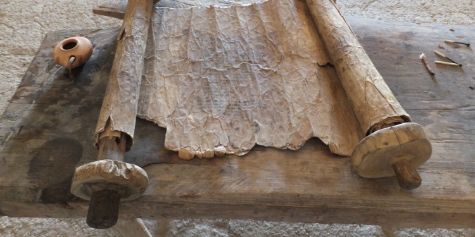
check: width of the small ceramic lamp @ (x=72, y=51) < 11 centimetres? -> Yes
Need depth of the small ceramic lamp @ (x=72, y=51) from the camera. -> Roughly 108.9 centimetres
